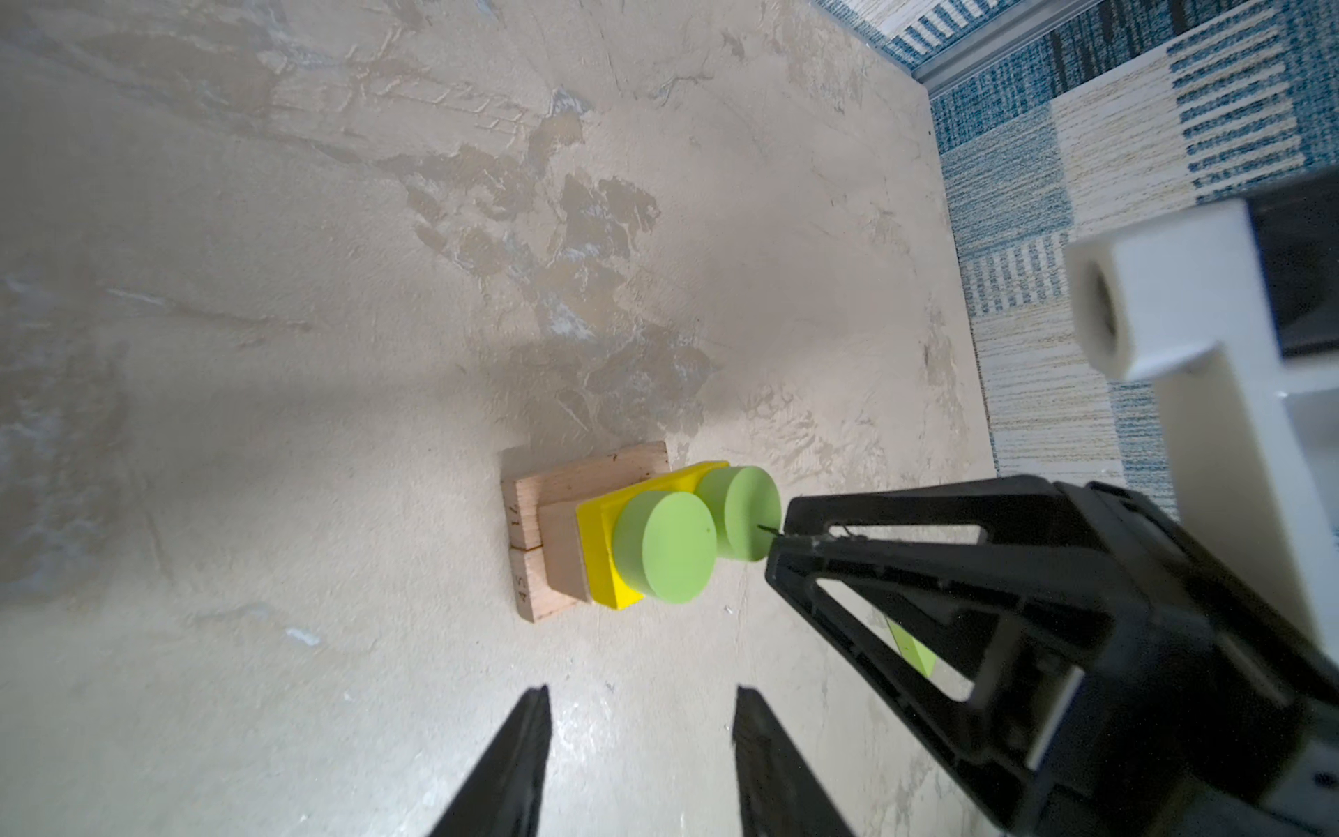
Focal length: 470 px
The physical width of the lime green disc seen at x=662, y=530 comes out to 0.033 metres.
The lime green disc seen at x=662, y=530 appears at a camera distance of 0.135 metres.
